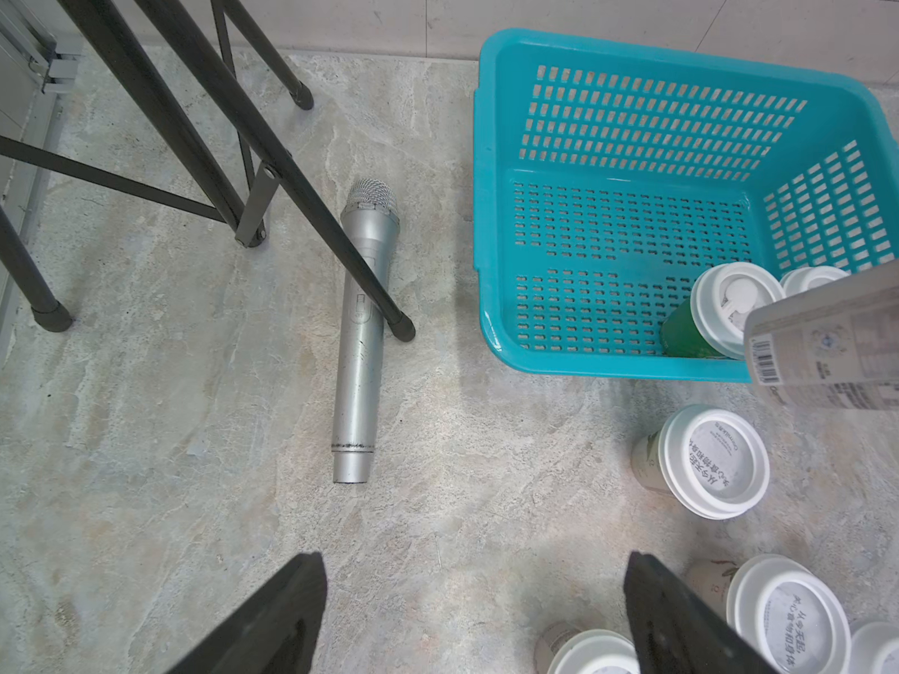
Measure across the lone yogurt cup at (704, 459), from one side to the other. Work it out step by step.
Real size ≈ 7.0 cm
Edges: (680, 505), (731, 411)
Apparent size = √((731 − 680)² + (505 − 411)²) = 107 px
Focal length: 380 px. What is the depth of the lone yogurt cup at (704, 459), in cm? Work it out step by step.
Depth = focal length × real size ÷ apparent size = 380 × 7.0 ÷ 107 = 24.9 cm
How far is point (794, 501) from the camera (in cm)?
32.5
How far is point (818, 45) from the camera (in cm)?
45.9
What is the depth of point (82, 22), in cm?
16.8
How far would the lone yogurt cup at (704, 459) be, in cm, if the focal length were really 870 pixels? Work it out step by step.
Depth = focal length × real size ÷ apparent size = 870 × 7.0 ÷ 107 = 56.9 cm
